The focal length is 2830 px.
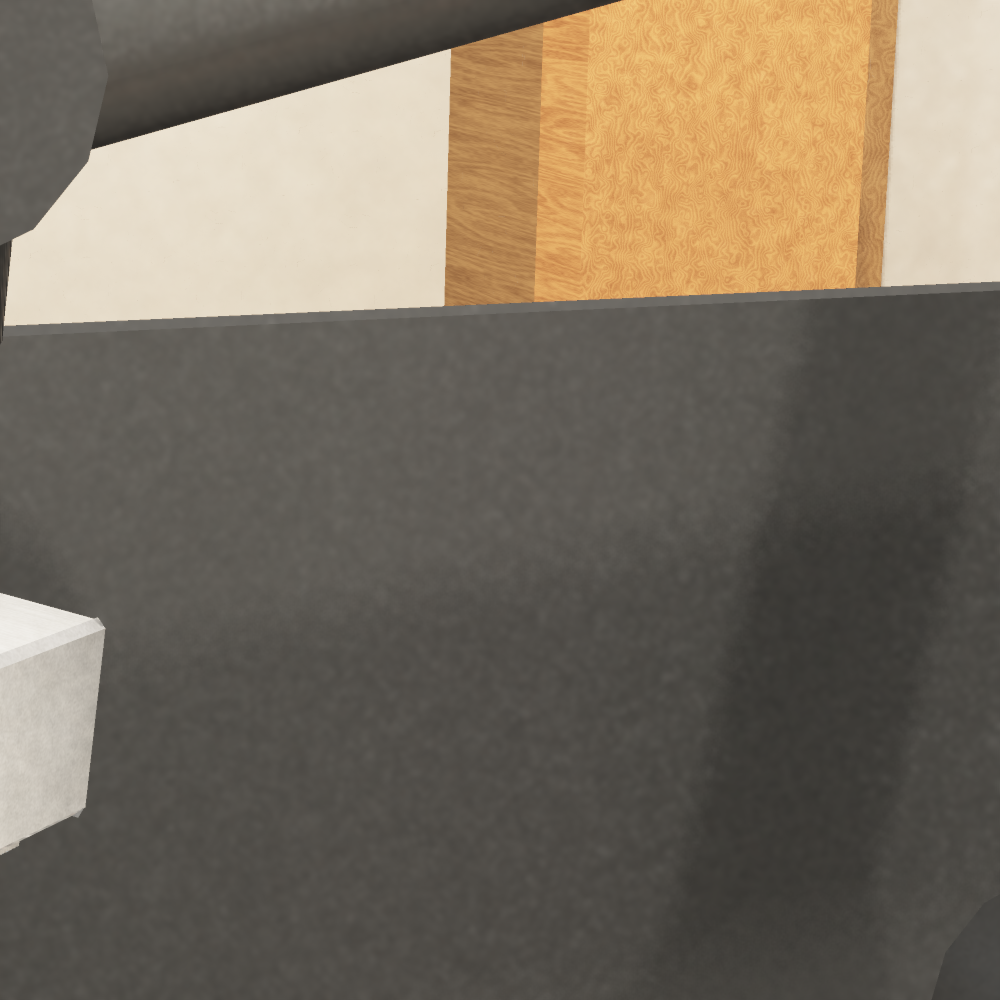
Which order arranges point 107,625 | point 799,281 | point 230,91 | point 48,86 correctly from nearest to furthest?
1. point 48,86
2. point 230,91
3. point 107,625
4. point 799,281

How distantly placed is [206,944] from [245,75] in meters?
0.39

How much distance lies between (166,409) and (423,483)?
101 millimetres

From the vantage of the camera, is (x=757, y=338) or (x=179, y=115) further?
(x=757, y=338)

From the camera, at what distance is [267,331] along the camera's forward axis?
0.96 m

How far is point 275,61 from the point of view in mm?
716

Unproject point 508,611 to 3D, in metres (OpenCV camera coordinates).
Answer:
(0.003, 0.040, 1.026)

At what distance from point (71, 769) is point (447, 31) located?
216 mm

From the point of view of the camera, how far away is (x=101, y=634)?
2.439 feet

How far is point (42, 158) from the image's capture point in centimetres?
67.6

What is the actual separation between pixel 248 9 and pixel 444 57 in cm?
297.2

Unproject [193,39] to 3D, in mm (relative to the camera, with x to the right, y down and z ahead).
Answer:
(-76, -114, 700)

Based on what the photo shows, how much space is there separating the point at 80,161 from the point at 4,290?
0.197 ft

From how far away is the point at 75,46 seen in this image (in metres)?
0.67

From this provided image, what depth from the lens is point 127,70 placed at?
2.287ft

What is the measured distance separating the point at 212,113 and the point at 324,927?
38.6 cm

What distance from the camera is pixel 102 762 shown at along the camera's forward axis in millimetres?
970

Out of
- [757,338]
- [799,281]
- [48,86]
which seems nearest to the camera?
[48,86]

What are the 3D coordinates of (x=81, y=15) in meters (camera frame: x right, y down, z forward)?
(-0.099, -0.115, 0.671)

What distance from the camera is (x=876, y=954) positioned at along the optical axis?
113.3 centimetres

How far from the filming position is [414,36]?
2.395 ft

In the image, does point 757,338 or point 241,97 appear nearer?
point 241,97

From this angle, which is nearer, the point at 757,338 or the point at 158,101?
the point at 158,101
